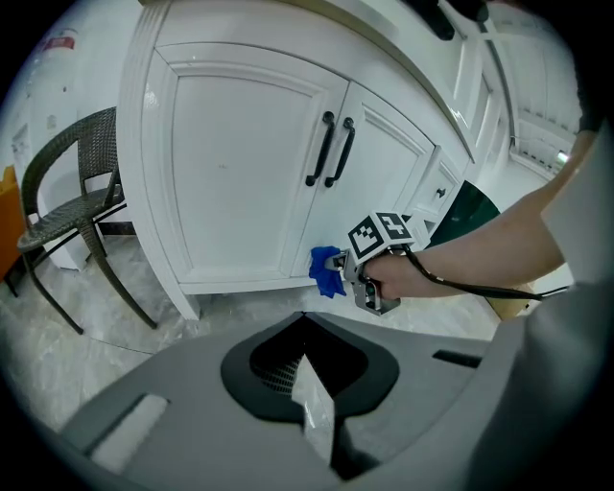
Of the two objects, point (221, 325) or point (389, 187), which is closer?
point (389, 187)

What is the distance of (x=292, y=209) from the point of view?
0.897 feet

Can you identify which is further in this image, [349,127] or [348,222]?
[348,222]

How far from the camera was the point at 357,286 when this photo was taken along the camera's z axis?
24.8cm

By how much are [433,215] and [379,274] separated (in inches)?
18.39

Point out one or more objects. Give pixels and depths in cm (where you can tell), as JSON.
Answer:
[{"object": "cabinet doors", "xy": [240, 162], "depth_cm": 19.4}, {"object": "cloth", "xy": [325, 273], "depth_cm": 35.2}, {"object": "dark wicker chair", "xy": [68, 191]}]

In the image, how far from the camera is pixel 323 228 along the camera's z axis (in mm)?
329

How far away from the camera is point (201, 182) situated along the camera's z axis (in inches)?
7.48

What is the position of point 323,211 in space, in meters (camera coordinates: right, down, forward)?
(0.036, -0.067, 0.299)

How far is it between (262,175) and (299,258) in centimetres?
21.7

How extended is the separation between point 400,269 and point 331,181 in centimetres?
18.9

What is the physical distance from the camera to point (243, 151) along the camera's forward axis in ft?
0.608

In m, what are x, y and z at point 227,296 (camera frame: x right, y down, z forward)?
(-0.303, 0.208, 0.499)

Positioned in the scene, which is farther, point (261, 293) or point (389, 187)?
point (261, 293)

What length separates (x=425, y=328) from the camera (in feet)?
2.062

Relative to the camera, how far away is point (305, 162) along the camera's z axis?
0.224 metres

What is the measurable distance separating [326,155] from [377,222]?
0.130m

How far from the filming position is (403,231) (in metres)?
0.199
